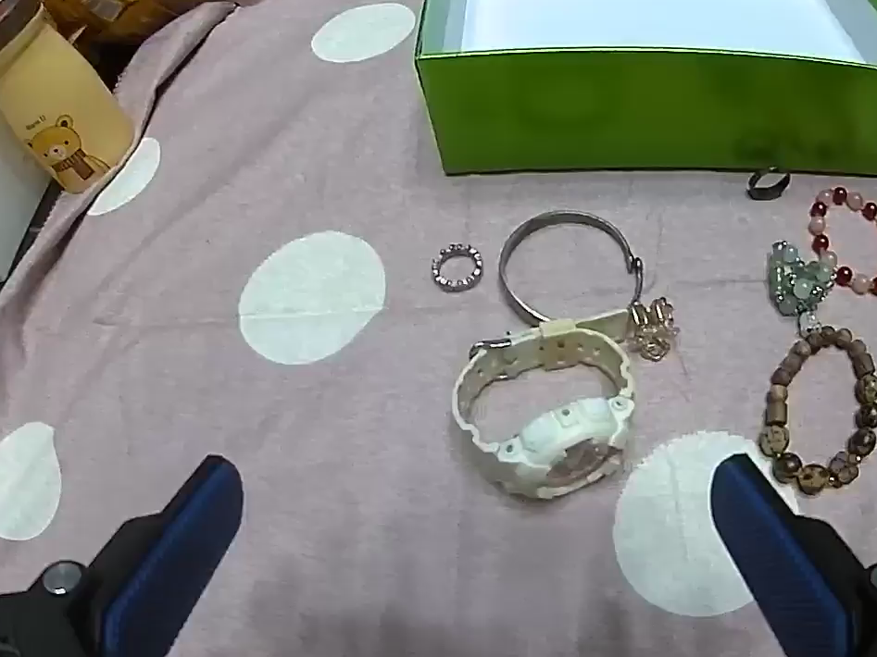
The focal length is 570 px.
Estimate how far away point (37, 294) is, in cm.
27.5
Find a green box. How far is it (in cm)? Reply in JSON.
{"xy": [595, 24], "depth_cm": 32.4}
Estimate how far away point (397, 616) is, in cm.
17.9
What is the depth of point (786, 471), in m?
0.182
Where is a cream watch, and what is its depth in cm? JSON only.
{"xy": [569, 446], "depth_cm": 16.8}
